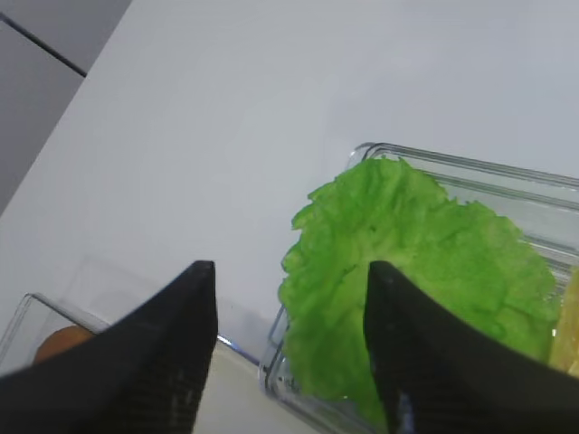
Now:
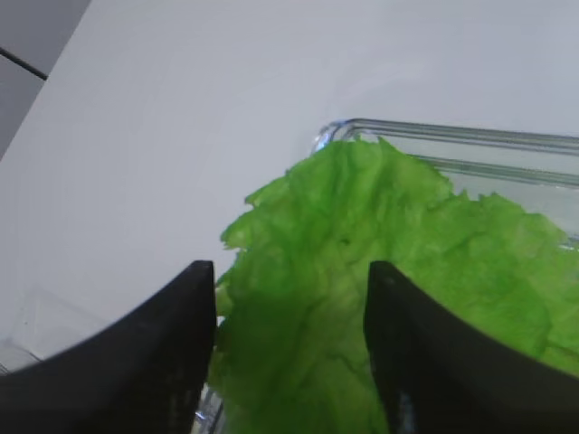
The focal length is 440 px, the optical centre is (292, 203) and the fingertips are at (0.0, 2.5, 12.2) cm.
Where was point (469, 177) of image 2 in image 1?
[459, 189]
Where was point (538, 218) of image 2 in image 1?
[504, 219]
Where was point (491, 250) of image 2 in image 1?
[471, 241]
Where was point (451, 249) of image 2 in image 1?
[444, 238]
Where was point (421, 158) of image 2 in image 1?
[425, 173]
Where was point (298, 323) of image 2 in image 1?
[339, 280]
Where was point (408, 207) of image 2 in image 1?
[416, 207]
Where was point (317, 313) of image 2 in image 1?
[351, 275]
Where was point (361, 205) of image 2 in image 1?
[385, 203]
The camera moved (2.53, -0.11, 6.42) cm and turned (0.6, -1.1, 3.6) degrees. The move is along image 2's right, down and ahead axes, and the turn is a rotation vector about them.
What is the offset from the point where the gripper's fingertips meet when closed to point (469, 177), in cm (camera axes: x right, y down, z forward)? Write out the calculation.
Match in image 1: (459, 189)
Lens distortion: small
Without the rotation = (459, 189) rotated by (-0.6, 1.1, -3.6) degrees = (468, 183)
Parallax in y = 183 - 177 = 6 px, too small to triangulate
Depth by eye ≈ 15.5 cm
Right of the camera = (x - centre x) · depth / focal length = (469 - 292) · 15.5 / 440 = 6.2 cm
Down from the camera = (y - centre y) · depth / focal length = (177 - 203) · 15.5 / 440 = -0.9 cm
Offset = (right, down, depth) - fingertips = (6.2, -0.9, 15.5) - (0.0, 2.5, 12.2) = (6.2, -3.4, 3.3) cm
Would the fingertips close on that exact spot? no
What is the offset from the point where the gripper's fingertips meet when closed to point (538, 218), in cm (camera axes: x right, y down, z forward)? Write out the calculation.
Match in image 1: (504, 219)
Lens distortion: small
Without the rotation = (504, 219) rotated by (-0.6, 1.1, -3.6) degrees = (515, 210)
Parallax in x = 515 - 538 = -23 px
Pixels from centre = 515 - 292 = 223 px
Depth = (focal length · move right - pixels from centre · move ahead) / parallax = (440 · 2.53 - 223 · 6.42) / (-23) = (1113.2 - 1431.66) / (-23) = -318.46 / (-23) = 13.8 cm
Right of the camera = (x - centre x) · depth / focal length = (538 - 292) · 13.8 / 440 = 7.7 cm
Down from the camera = (y - centre y) · depth / focal length = (218 - 203) · 13.8 / 440 = 0.5 cm
Offset = (right, down, depth) - fingertips = (7.7, 0.5, 13.8) - (0.0, 2.5, 12.2) = (7.7, -2.0, 1.6) cm
Would the fingertips close on that exact spot? no
